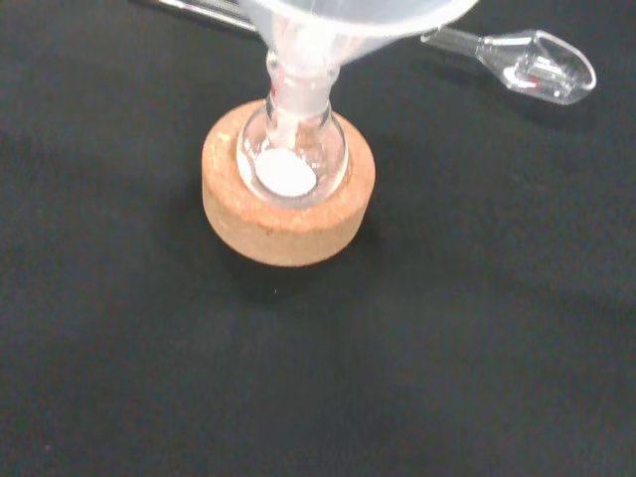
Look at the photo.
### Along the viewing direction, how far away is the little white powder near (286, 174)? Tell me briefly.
Approximately 26.2 cm.

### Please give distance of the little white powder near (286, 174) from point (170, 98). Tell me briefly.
About 9.8 cm.

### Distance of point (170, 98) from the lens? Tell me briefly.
Roughly 32.0 cm from the viewpoint.

